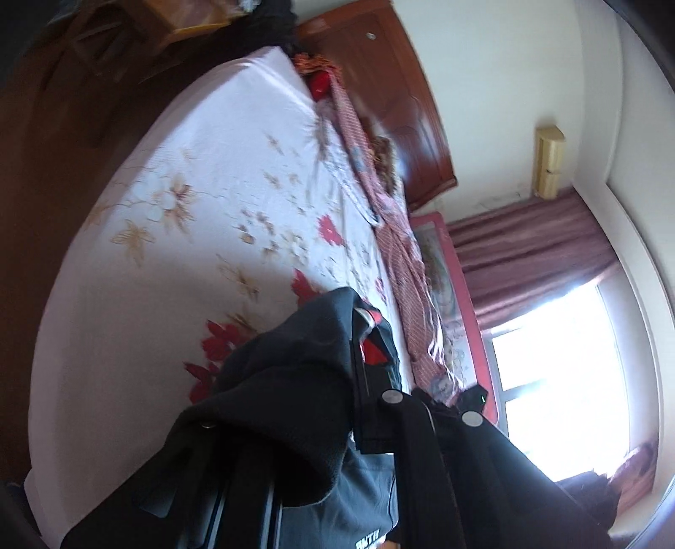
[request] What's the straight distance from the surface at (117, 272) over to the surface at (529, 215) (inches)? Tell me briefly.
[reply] 120.7in
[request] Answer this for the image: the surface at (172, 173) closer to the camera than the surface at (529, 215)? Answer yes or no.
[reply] Yes
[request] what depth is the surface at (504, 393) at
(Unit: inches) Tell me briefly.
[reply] About 74.2in from the camera.
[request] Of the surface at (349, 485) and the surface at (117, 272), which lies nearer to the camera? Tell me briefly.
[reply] Looks like the surface at (117, 272).
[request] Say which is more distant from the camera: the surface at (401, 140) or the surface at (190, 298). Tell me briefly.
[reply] It would be the surface at (401, 140).
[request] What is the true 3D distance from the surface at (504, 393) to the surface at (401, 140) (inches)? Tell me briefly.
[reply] I'd say 91.5in.
